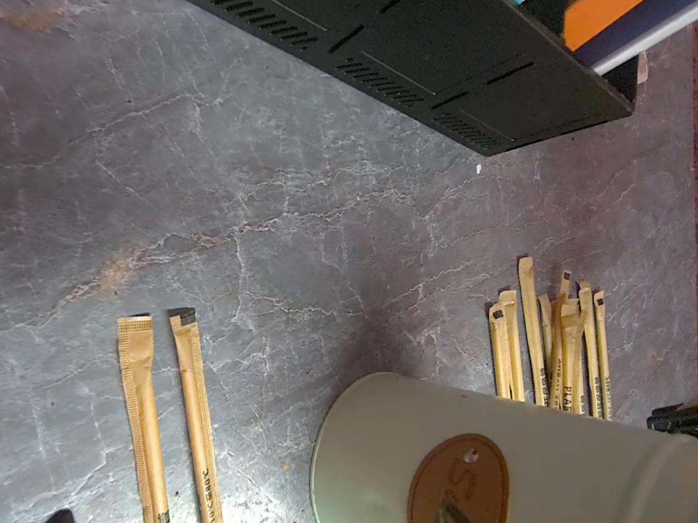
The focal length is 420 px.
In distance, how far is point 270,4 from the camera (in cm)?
19.9

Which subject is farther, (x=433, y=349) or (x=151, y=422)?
(x=433, y=349)

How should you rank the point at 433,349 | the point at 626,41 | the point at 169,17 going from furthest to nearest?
1. the point at 433,349
2. the point at 626,41
3. the point at 169,17

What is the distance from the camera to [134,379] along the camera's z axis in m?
0.17

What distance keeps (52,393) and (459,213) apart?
279mm

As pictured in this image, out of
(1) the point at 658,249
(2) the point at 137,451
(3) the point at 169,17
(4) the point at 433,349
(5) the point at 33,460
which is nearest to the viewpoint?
(5) the point at 33,460

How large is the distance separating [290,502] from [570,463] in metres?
0.13

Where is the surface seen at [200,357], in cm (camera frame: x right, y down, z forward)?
(-7.1, 4.3, 18.8)

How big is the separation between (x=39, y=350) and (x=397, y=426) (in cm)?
16.5

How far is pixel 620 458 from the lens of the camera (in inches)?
6.36

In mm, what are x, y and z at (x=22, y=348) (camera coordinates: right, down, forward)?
(-126, 32, 140)

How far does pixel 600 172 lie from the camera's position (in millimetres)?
482

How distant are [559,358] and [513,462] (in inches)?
9.73

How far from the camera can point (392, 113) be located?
0.944ft

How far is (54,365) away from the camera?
0.482 feet

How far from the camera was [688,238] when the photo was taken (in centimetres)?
64.0

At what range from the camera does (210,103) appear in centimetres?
20.2

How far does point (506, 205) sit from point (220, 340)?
262mm

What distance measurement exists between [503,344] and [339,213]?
179 millimetres

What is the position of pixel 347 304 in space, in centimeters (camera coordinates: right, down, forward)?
(-0.3, 2.5, 25.4)

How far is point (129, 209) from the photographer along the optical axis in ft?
0.56

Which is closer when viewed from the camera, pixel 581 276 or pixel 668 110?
pixel 581 276

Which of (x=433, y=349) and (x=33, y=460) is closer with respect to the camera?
(x=33, y=460)
